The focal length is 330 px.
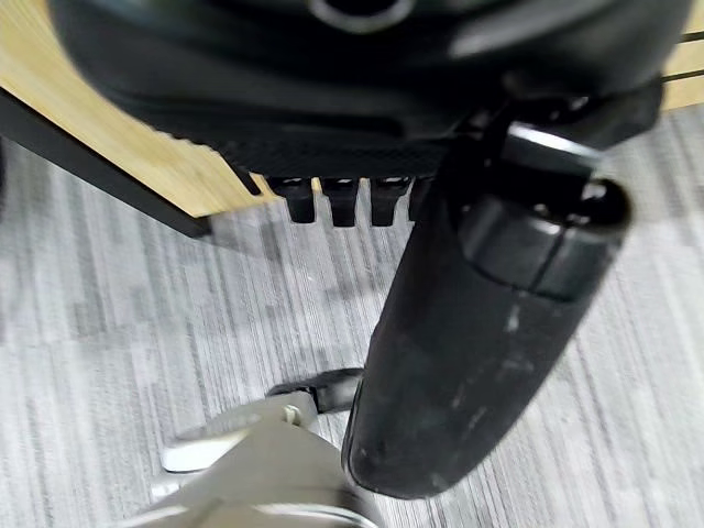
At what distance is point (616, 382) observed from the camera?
0.603 m

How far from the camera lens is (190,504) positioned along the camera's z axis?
162 millimetres

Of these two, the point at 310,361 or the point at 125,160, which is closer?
the point at 125,160

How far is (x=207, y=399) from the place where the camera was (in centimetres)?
58.0

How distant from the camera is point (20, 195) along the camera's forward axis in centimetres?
60.9

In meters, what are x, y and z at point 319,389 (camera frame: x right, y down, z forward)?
(-0.081, 0.192, 0.563)

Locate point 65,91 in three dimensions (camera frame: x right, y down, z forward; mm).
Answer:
(-240, -146, 262)

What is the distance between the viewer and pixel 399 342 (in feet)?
0.214

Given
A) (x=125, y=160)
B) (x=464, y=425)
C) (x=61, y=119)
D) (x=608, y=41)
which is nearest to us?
(x=608, y=41)

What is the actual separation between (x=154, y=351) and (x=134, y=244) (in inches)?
7.76

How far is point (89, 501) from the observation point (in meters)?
0.552

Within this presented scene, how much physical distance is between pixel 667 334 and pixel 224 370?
81.0 centimetres

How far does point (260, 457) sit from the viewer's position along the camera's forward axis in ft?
0.722

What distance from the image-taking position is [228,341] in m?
0.593

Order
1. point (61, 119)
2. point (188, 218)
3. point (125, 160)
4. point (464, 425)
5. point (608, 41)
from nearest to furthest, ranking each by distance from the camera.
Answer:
point (608, 41), point (464, 425), point (61, 119), point (125, 160), point (188, 218)

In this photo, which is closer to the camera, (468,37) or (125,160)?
(468,37)

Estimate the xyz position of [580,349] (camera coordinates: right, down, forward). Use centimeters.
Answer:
(38.7, 13.3, 60.7)

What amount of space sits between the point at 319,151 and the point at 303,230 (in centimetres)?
56.9

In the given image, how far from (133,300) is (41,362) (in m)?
0.184

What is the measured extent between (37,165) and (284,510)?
80.2 cm

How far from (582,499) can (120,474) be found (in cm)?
79.2

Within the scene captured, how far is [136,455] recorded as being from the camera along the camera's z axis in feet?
1.853

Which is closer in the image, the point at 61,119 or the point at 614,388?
the point at 61,119
